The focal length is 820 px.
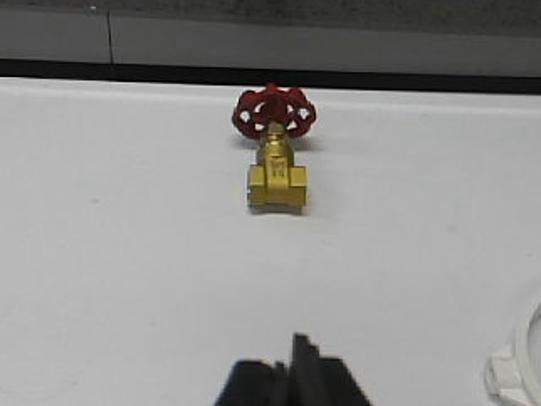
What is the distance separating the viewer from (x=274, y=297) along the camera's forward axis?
443 millimetres

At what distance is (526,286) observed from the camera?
46.1cm

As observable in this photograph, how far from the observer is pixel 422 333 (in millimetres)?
432

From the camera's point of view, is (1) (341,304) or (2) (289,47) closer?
(1) (341,304)

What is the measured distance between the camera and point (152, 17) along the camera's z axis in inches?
21.21

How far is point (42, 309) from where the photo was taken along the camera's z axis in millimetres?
426

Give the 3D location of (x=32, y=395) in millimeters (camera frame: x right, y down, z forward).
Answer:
(-112, 91, 389)

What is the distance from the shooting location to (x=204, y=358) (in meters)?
0.411

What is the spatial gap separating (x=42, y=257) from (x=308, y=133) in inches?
7.55

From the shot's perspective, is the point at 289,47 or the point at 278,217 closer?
the point at 278,217

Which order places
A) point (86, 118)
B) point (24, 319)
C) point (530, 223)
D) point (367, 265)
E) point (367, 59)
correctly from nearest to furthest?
point (24, 319)
point (367, 265)
point (530, 223)
point (86, 118)
point (367, 59)

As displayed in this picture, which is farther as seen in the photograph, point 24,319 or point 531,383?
point 24,319

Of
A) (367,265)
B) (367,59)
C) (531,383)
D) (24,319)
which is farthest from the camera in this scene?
(367,59)

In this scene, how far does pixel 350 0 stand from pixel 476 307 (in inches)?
8.44

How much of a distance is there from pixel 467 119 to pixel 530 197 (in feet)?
0.260

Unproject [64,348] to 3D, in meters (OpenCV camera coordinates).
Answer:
(-0.102, 0.072, 0.410)

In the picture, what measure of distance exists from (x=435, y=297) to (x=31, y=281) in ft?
0.716

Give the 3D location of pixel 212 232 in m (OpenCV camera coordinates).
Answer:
(-0.033, 0.017, 0.474)

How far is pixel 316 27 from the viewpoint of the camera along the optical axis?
0.551 meters

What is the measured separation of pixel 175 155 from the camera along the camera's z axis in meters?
0.520

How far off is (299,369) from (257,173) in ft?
1.188

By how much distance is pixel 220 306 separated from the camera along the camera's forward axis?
1.431 feet

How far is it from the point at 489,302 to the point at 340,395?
35.9cm
